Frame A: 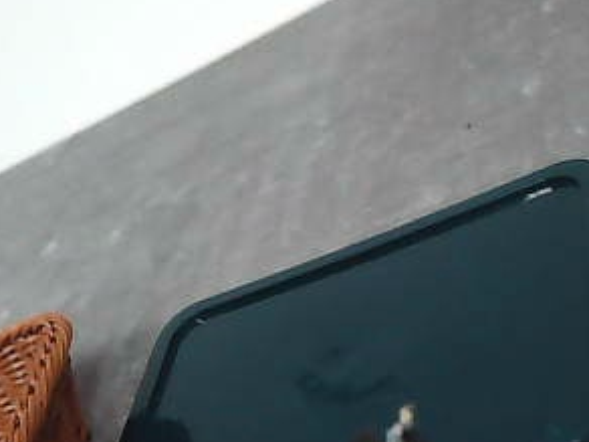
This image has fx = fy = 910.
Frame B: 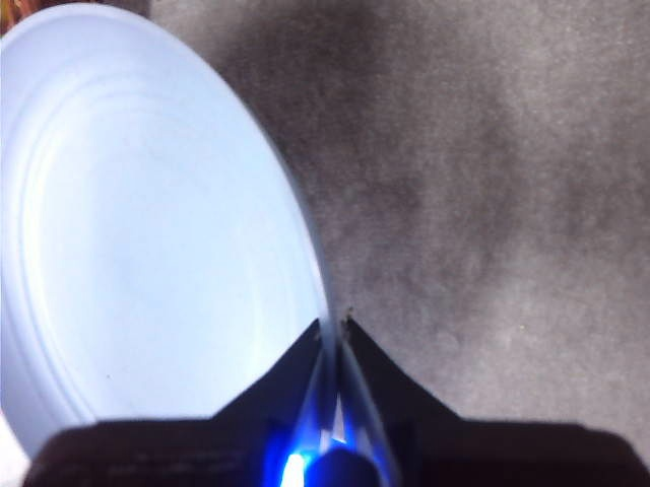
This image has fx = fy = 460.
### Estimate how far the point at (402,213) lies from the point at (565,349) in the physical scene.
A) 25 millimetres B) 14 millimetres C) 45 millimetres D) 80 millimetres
D)

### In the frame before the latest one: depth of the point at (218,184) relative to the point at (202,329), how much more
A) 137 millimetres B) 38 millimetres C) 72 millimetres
A)

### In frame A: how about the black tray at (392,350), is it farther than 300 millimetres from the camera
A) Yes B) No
A)

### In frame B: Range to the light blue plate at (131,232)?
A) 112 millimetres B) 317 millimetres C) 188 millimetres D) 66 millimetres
C)

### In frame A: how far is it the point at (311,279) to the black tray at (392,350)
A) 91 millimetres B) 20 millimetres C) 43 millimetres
A)

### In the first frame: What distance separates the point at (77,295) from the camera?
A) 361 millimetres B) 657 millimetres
B)

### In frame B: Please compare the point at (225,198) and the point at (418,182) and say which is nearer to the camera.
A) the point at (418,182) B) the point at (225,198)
B)

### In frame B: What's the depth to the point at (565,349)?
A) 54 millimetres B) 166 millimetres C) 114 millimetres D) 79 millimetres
B)

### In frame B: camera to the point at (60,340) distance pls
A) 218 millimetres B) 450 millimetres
A)

